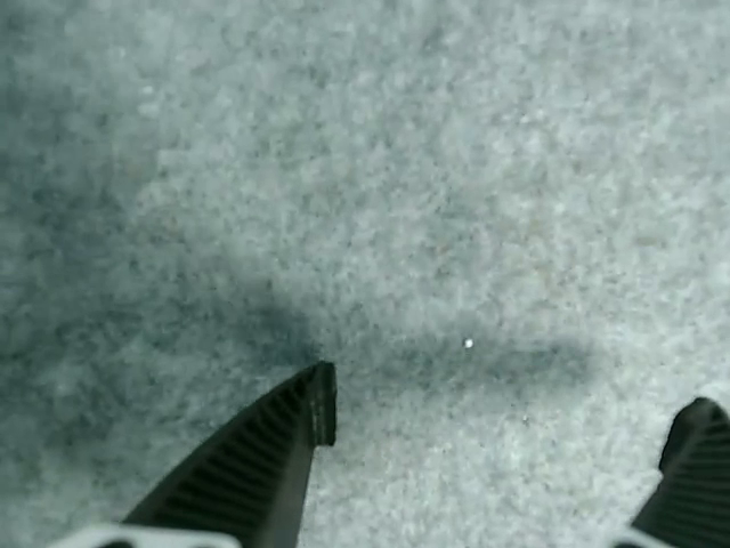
distance from camera to point (447, 393)? Point (447, 393) lies at roughly 12.8 centimeters from the camera.
which is nearer, point (18, 87) or point (237, 528) Looking at point (18, 87) and point (237, 528), the camera sits closer to point (237, 528).
How far from point (18, 87) is point (610, 357)? A straight line from point (610, 357) to point (18, 87) would be 15.1 centimeters long.
Could you estimate how far point (617, 26) is from the camera? Point (617, 26) lies at roughly 11.9 centimeters from the camera.
